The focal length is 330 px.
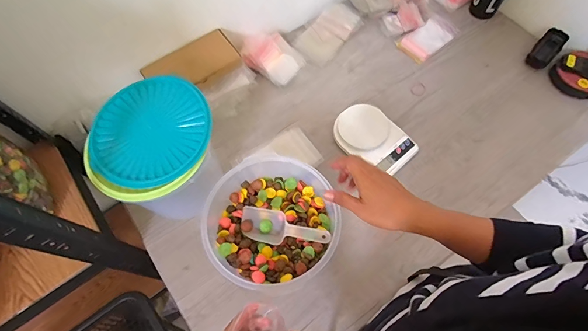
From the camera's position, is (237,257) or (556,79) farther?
(556,79)

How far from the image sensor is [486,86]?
0.802 m

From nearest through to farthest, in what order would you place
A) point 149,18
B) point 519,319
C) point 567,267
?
point 519,319 < point 567,267 < point 149,18

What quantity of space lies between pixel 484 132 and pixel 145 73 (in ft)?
2.542

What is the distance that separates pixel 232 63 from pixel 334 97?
258 millimetres

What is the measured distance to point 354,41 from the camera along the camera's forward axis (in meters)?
0.874

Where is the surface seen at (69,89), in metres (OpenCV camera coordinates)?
(-0.444, -0.151, 0.664)

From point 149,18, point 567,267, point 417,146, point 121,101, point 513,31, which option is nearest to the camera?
point 567,267

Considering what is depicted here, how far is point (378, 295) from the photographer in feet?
2.055

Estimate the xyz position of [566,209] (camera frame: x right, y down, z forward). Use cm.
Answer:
(93.2, 15.0, 110.5)

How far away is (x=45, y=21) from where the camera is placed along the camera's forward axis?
22.98 inches

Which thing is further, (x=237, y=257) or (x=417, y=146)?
(x=417, y=146)

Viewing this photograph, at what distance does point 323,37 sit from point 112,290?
911 mm

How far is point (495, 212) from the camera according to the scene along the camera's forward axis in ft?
2.240

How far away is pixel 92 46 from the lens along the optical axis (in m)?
0.648

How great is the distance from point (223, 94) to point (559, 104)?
0.793m

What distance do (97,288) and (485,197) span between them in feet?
3.338

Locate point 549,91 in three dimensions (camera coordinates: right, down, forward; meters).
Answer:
(0.614, -0.178, 0.786)

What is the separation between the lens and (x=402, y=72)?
2.745 feet

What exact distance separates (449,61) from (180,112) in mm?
665

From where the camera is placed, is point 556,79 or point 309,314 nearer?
point 309,314

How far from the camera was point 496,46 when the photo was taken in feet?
2.806

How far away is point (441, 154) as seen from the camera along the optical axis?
0.728m
